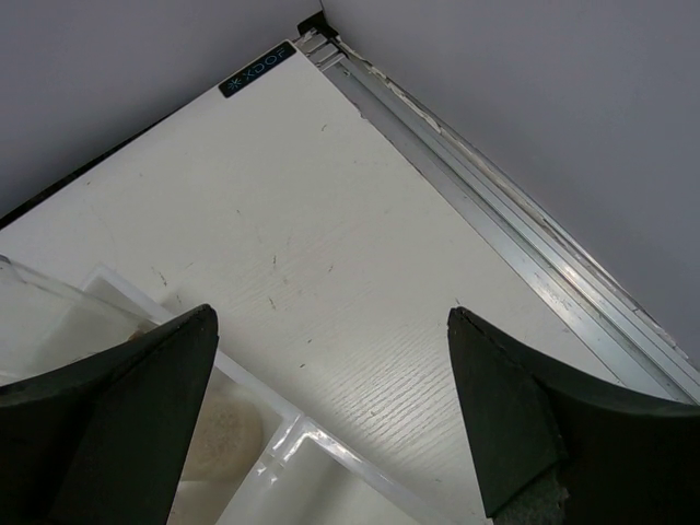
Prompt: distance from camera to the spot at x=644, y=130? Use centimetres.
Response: 25.3 cm

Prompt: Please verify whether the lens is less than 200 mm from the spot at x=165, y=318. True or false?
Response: False

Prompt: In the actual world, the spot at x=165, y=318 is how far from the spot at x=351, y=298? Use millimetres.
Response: 153 mm

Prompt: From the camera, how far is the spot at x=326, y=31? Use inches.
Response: 22.8 in

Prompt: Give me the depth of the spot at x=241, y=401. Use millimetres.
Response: 350 mm

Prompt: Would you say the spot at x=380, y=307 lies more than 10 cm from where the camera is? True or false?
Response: True

